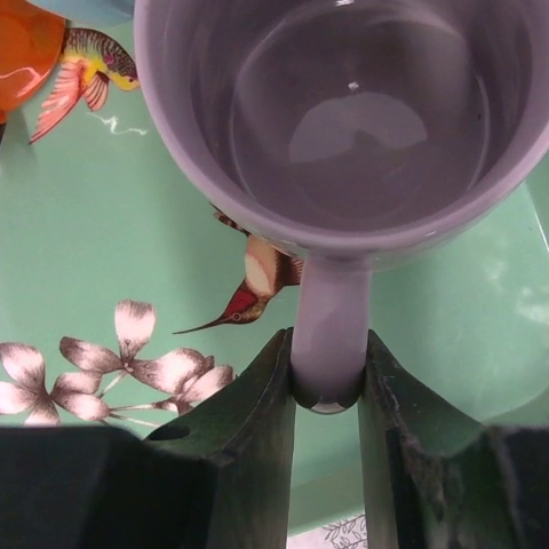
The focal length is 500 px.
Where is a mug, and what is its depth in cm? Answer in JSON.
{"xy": [359, 114], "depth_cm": 13.1}
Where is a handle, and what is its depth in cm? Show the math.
Location: (329, 340)
Endpoints: (294, 332), (366, 338)
Apparent size = sqrt((366 - 294)^2 + (338 - 332)^2) = 72 px
Actual size ≈ 1.7 cm
Depth = focal length * actual size / apparent size = 500 * 1.7 / 72 = 11.8 cm
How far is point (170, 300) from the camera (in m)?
0.198
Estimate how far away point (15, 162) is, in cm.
19.4
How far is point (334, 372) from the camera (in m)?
0.116
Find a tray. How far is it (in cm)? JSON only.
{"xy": [33, 286], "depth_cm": 20.1}
